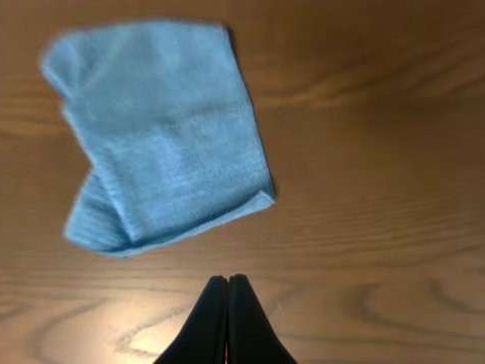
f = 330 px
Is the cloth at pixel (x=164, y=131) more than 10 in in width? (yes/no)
No.
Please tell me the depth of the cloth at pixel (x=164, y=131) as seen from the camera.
Approximately 31.7 cm.
